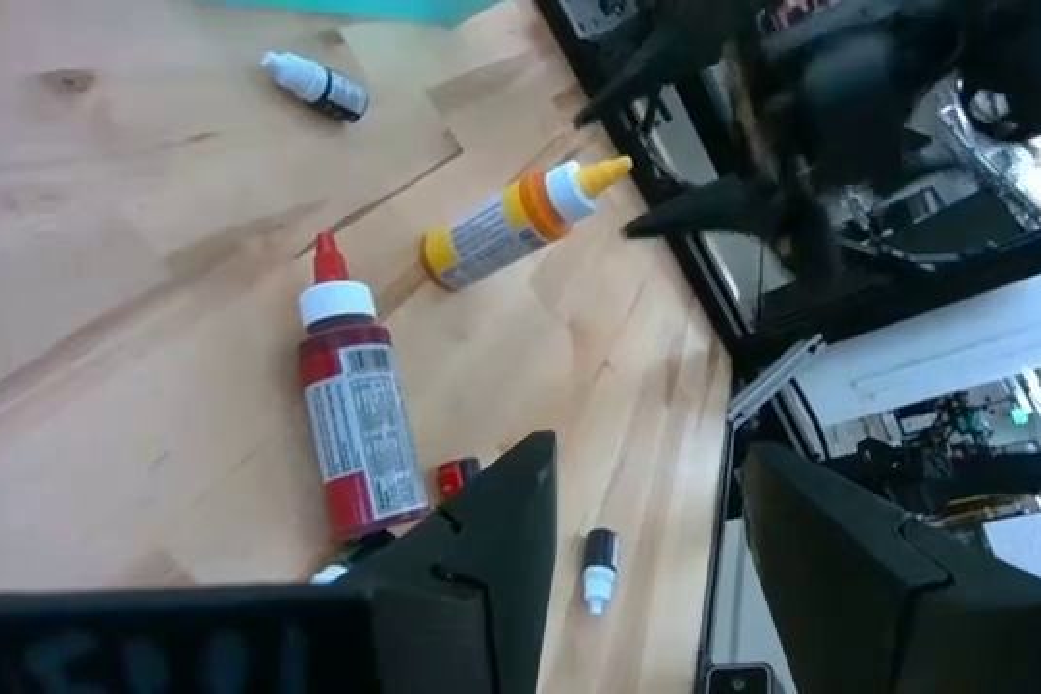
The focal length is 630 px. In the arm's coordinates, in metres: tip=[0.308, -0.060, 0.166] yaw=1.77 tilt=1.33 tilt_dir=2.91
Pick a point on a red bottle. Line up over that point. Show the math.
Red bottle: pixel (349, 415)
Where the gripper would land: (142, 623)
Gap right in the image: about 0.021 m
Gap up in the image: about 0.074 m
Image right, in the arm's axes = (cos(yaw), sin(yaw)) = (cos(1.77), sin(1.77)) = (-0.198, 0.980)
Image up, in the arm's axes = (-sin(yaw), cos(yaw)) = (-0.980, -0.198)
Move = gap right * image right + gap up * image up = 0.021 * (-0.198, 0.980) + 0.074 * (-0.980, -0.198) = (-0.077, 0.006) m
New position = tip + move = (0.308, -0.060) + (-0.077, 0.006) = (0.231, -0.054) m
Length of the move = sqrt((-0.077)^2 + 0.006^2) = 0.077 m
Lined up before the move (within 0.02 m)? 0.077 >= 0.02, so no
